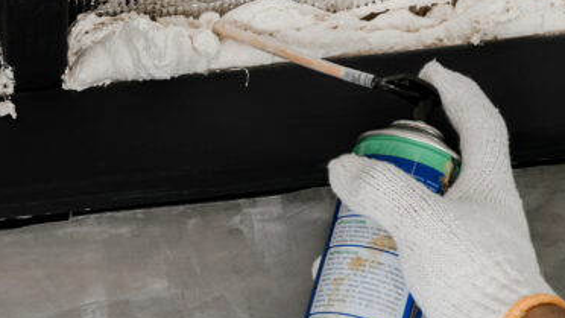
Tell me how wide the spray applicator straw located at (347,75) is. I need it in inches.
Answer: 0.3 inches.
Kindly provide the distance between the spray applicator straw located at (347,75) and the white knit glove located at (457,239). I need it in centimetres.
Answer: 13.1 centimetres.
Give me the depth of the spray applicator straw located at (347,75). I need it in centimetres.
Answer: 95.8 centimetres.
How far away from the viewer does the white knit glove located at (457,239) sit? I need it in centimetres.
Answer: 86.6 centimetres.
